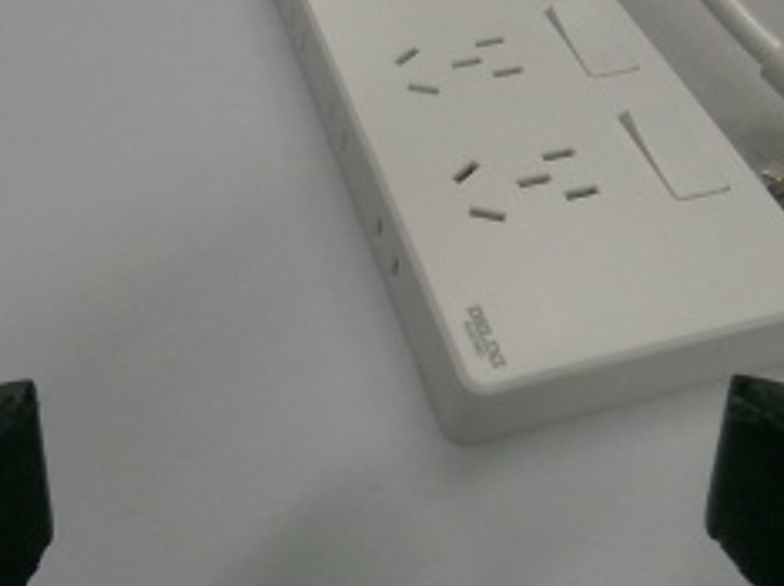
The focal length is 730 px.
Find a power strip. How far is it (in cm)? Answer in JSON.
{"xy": [604, 272], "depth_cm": 15.6}
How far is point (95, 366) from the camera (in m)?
0.176
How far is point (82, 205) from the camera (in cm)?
20.2
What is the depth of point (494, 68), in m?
0.190
